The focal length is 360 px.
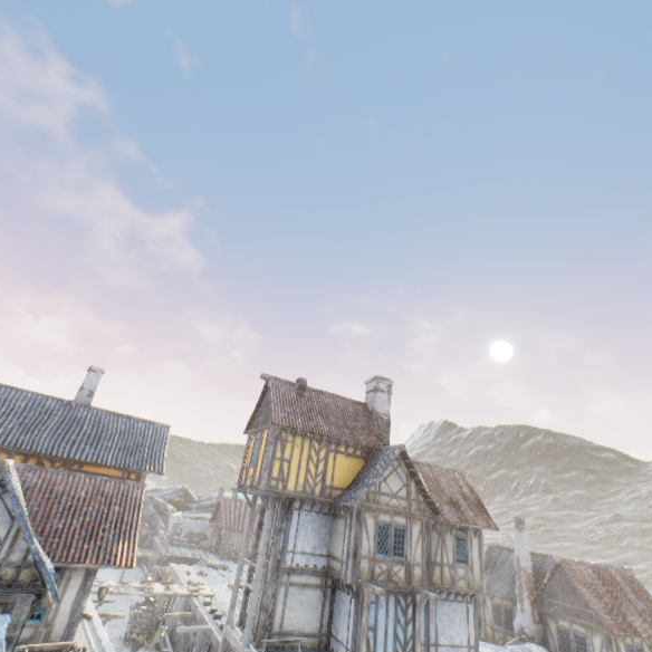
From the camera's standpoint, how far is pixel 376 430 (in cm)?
2148

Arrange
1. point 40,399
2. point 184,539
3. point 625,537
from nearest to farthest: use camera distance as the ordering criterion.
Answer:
point 40,399 < point 184,539 < point 625,537

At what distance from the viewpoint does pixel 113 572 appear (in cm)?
4069

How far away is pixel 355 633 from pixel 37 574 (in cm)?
1209

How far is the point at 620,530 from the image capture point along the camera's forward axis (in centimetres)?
6856

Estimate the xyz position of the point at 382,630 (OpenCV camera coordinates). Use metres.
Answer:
(2.37, 13.06, 15.41)

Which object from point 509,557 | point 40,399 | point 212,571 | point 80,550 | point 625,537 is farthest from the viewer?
point 625,537

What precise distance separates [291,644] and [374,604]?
157 inches

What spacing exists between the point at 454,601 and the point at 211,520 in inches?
1431

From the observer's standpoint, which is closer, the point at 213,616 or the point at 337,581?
the point at 337,581

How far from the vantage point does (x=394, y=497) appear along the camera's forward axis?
17.7 m

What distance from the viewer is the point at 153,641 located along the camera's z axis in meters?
25.0

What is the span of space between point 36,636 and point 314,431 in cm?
1269

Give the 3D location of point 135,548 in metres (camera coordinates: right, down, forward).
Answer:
(-8.14, 9.60, 15.08)

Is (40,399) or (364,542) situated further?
(40,399)

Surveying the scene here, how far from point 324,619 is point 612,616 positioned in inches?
669

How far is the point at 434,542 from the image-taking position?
18886 millimetres

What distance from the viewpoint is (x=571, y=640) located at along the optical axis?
21.5 meters

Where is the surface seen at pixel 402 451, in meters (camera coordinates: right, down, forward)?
(3.86, 6.52, 18.37)

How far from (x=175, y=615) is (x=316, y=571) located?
34.2 ft

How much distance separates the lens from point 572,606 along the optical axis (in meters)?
21.8

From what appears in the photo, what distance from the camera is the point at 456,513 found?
1994 cm

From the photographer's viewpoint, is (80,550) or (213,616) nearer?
(80,550)
